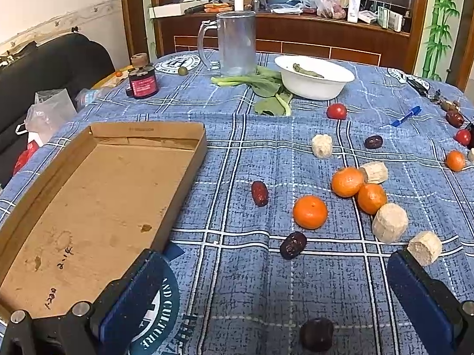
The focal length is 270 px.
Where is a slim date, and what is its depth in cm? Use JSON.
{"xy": [260, 193], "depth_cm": 27.2}
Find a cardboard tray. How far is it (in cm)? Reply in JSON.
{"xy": [83, 210], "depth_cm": 24.8}
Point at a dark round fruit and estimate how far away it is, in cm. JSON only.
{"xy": [316, 333], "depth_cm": 16.0}
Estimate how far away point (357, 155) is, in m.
0.352
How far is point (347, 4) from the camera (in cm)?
85.5
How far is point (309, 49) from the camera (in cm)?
96.7
